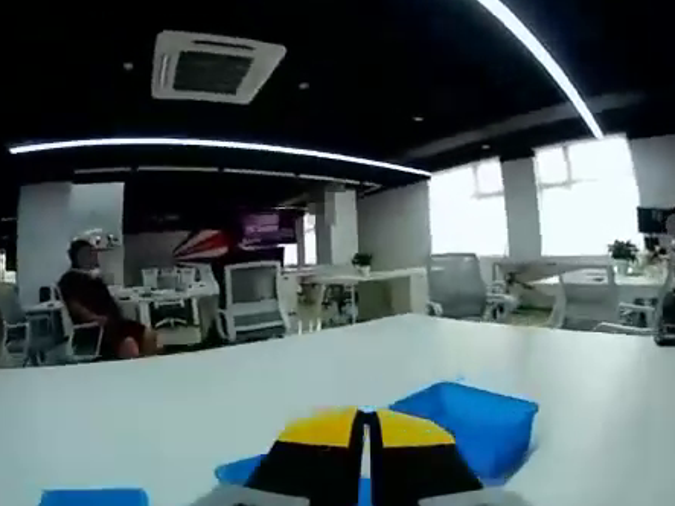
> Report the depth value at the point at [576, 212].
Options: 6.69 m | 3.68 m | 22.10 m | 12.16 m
3.68 m
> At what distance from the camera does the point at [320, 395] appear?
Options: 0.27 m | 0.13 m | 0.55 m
0.55 m
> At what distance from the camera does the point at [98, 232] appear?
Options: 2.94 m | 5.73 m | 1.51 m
2.94 m
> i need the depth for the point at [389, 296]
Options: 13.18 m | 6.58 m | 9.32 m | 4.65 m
4.65 m
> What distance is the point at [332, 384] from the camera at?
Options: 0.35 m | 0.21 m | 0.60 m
0.60 m
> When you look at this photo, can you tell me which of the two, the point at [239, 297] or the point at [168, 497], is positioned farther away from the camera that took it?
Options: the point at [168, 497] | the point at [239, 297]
the point at [239, 297]
